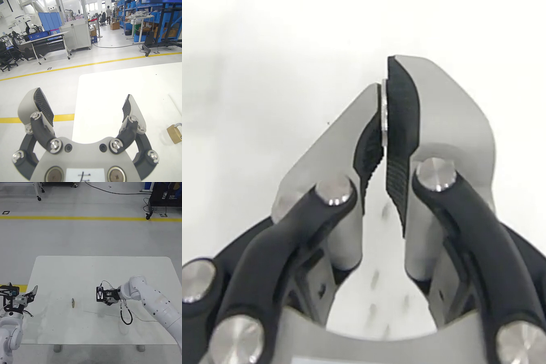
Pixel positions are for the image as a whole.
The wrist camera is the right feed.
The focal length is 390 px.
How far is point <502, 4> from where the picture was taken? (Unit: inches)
about 5.8 in
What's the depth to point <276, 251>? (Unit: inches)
about 3.0 in
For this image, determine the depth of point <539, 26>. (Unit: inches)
about 6.0 in
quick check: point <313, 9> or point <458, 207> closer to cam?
point <458, 207>
